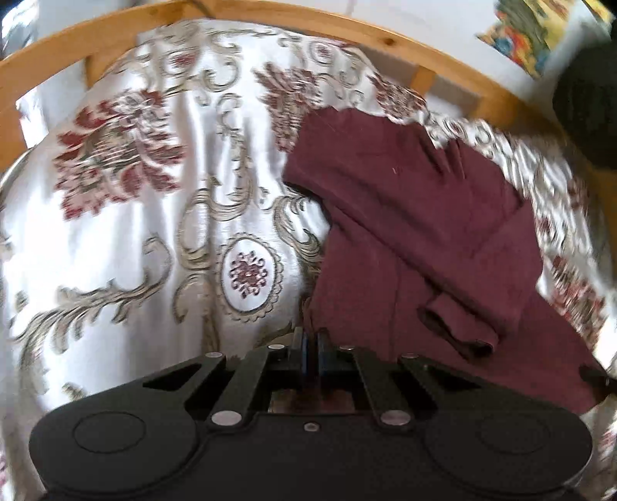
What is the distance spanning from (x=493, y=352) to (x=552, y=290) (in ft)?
0.844

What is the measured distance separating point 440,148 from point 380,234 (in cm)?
29.3

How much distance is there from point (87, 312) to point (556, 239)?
709 millimetres

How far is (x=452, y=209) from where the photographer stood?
376 millimetres

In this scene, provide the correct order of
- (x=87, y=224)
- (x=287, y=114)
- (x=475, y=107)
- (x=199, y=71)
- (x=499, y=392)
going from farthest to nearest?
(x=475, y=107) → (x=287, y=114) → (x=199, y=71) → (x=87, y=224) → (x=499, y=392)

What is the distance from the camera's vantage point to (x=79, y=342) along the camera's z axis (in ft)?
0.464

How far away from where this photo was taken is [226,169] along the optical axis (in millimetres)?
283

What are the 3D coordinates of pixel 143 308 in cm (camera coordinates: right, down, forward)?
(-12.1, 3.1, 18.1)

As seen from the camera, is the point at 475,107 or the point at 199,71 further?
the point at 475,107

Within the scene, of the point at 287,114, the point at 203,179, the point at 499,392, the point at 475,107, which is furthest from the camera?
the point at 475,107

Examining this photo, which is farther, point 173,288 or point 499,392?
point 173,288

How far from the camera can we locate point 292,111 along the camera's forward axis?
37.7 cm

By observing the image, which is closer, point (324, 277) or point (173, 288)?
point (173, 288)

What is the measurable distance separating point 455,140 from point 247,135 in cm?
38.7

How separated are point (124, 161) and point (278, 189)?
0.583 ft

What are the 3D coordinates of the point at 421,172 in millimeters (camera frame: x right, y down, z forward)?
(173, -147, 413)

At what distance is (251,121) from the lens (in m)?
0.322

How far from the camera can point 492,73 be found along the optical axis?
508 millimetres

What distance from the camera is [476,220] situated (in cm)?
37.7

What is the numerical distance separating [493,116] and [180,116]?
28.00 inches

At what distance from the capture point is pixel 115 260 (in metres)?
0.179

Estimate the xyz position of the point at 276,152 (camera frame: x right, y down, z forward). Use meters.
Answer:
(-0.044, -0.144, 0.343)

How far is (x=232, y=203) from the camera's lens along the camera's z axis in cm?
27.5
